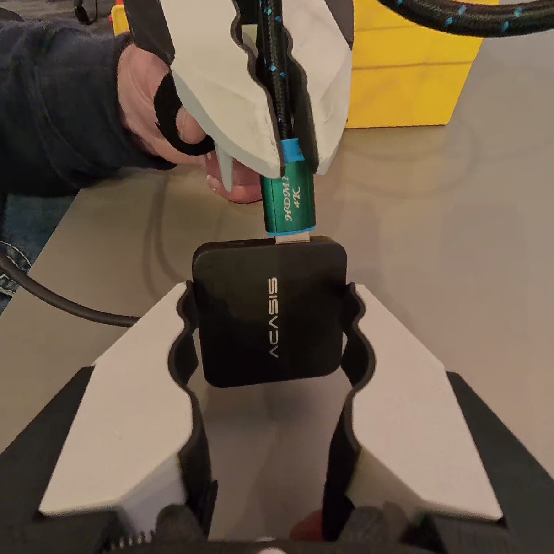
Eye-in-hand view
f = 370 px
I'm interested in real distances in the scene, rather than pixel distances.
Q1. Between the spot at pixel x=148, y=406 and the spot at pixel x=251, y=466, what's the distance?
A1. Straight-line distance, the spot at pixel x=148, y=406 to the spot at pixel x=251, y=466: 104 millimetres.

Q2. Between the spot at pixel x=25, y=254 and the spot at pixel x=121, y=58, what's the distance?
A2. Straight-line distance, the spot at pixel x=25, y=254 to the spot at pixel x=121, y=58: 165 millimetres.

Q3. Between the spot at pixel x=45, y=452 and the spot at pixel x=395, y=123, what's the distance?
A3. Straight-line distance, the spot at pixel x=45, y=452 to the spot at pixel x=395, y=123: 362 millimetres.

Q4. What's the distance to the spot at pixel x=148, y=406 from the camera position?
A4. The distance between the lens and the spot at pixel x=148, y=406 is 76 millimetres.

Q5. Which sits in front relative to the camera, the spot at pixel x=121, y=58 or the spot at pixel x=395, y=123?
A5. Of the spot at pixel x=395, y=123 and the spot at pixel x=121, y=58, the one nearer the lens is the spot at pixel x=121, y=58.

